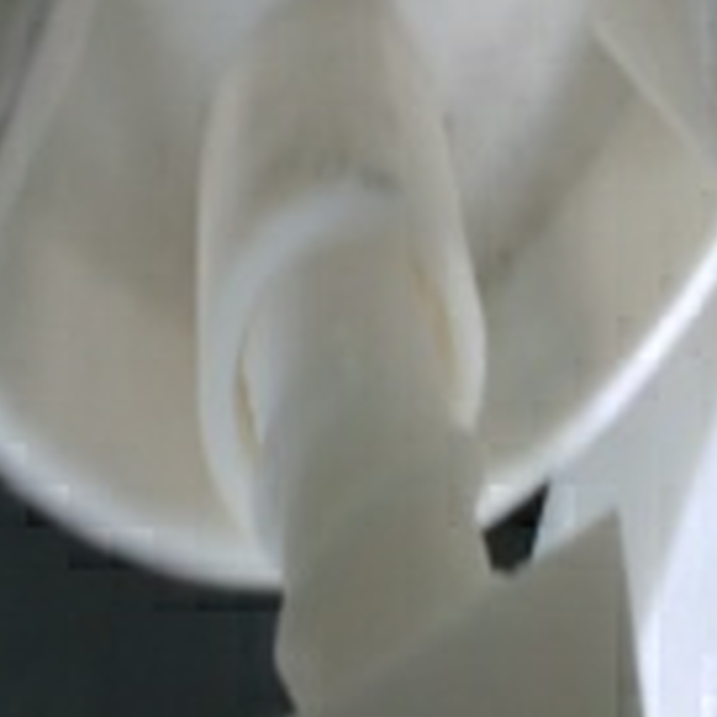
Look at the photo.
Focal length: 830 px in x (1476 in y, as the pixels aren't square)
[request] Which sits closer to the camera, the spot at pixel column 619, row 197 or the spot at pixel column 519, row 519, in this frame?
[reply] The spot at pixel column 619, row 197
